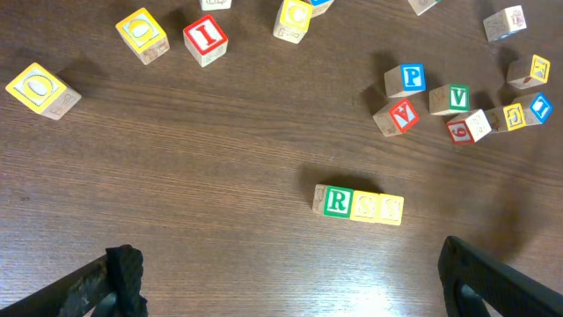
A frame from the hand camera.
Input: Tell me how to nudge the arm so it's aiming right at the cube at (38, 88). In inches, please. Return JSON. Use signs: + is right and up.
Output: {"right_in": -7.7, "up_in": 0.9}
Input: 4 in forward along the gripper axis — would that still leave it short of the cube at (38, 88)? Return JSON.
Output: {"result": true}
